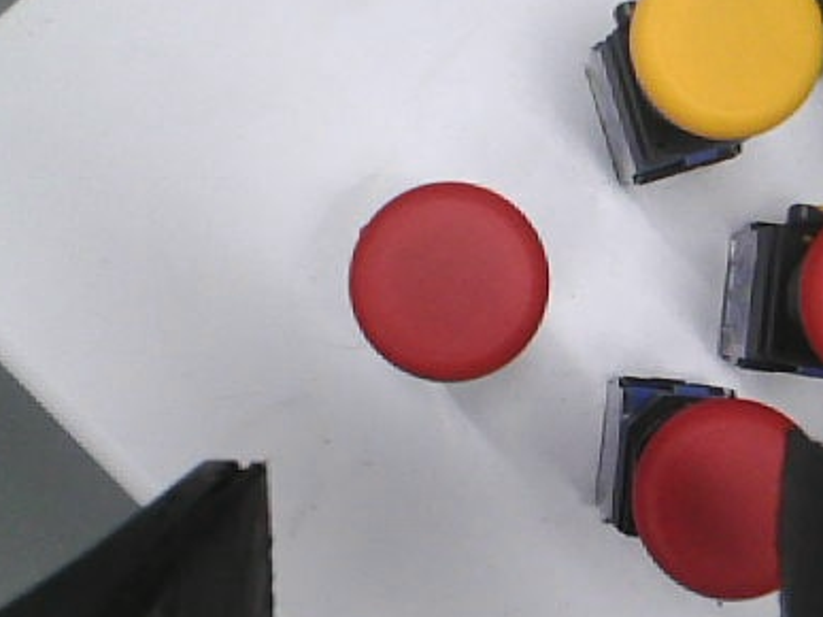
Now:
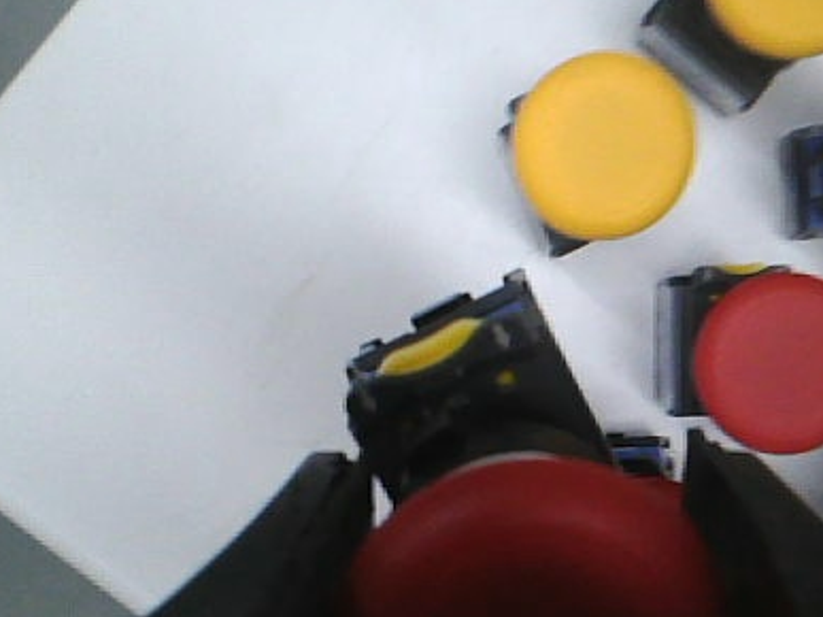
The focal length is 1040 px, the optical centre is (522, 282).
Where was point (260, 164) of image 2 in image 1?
[338, 57]
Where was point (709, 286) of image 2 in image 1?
[805, 224]
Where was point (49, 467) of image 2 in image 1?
[73, 341]
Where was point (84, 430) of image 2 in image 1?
[114, 307]
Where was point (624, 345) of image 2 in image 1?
[688, 296]
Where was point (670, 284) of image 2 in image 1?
[754, 227]
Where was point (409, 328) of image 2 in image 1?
hidden
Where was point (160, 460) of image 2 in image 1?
[190, 350]
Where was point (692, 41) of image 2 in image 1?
out of view
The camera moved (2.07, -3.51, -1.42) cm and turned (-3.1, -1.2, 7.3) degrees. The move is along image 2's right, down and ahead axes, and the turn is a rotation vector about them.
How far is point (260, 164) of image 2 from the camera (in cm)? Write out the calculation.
Same point in image 1: (338, 57)
Lens distortion: small
Corrected for the turn = (338, 57) rotated by (3.1, 1.2, -7.3) degrees = (327, 23)
Disparity in y = 23 − 164 = -141 px
Pixels from centre = 23 − 282 = -259 px
Depth = (focal length × move down − pixels from centre × move ahead) / disparity = (1040 × (-3.51) − (-259) × (-1.42)) / (-141) = (-3650.4 − 367.78) / (-141) = -4018.18 / (-141) = 28.5 cm
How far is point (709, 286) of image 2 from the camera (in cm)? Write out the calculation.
Same point in image 1: (805, 224)
Lens distortion: small
Corrected for the turn = (805, 224) rotated by (3.1, 1.2, -7.3) degrees = (817, 130)
Disparity in y = 130 − 286 = -156 px
Pixels from centre = 130 − 282 = -152 px
Depth = (focal length × move down − pixels from centre × move ahead) / disparity = (1040 × (-3.51) − (-152) × (-1.42)) / (-156) = (-3650.4 − 215.84) / (-156) = -3866.24 / (-156) = 24.8 cm
